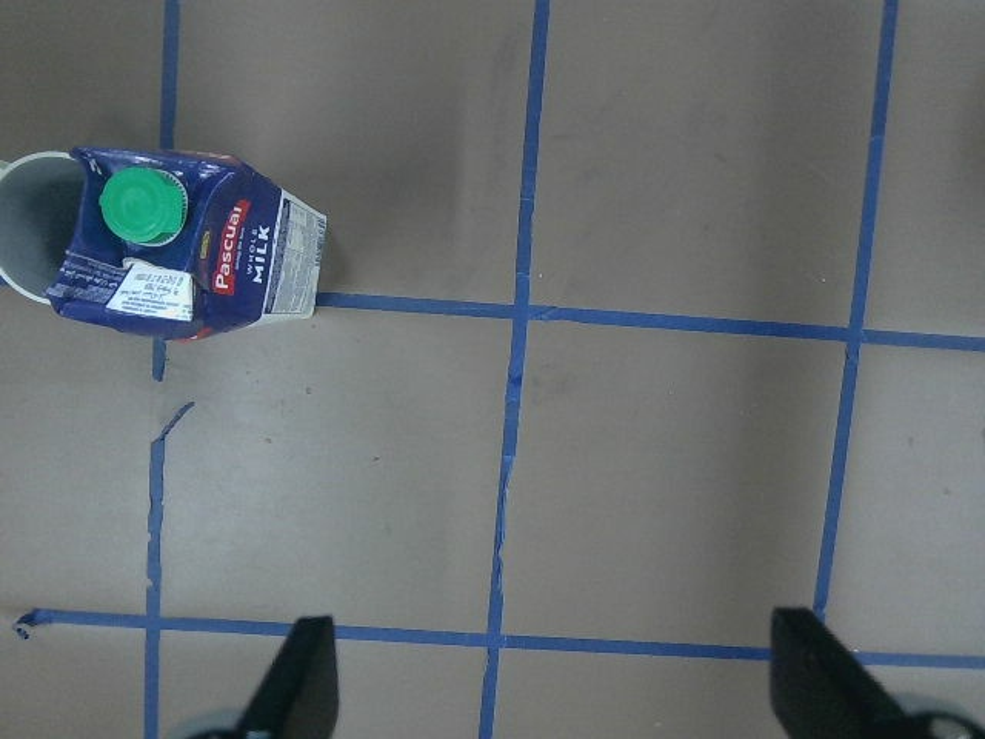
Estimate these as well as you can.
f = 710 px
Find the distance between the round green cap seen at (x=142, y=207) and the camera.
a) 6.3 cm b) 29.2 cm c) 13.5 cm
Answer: b
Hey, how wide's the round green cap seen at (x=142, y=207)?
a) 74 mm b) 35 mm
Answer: b
